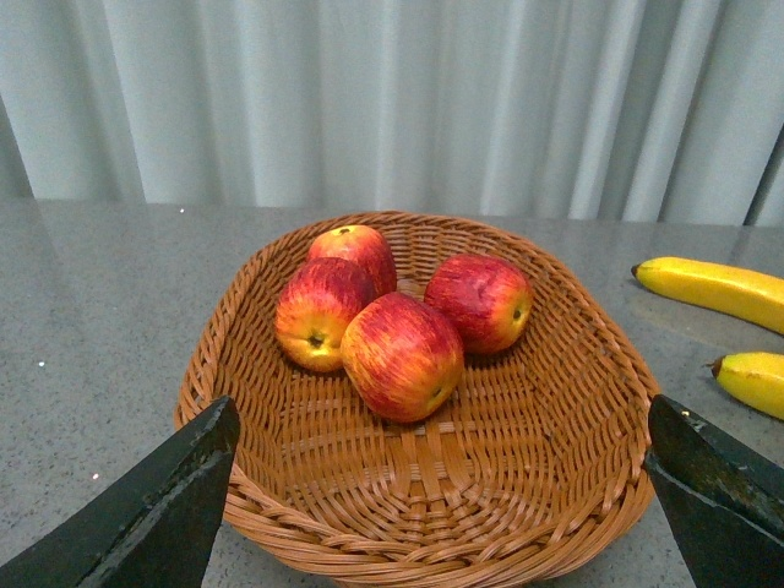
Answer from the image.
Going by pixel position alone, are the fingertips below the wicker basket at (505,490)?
no
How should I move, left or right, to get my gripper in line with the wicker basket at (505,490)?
right
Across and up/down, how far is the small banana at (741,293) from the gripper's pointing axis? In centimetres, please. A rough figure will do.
30 right and 14 down
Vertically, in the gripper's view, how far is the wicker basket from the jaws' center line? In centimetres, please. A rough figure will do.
14 down
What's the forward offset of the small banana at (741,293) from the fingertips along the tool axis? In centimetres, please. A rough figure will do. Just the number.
29
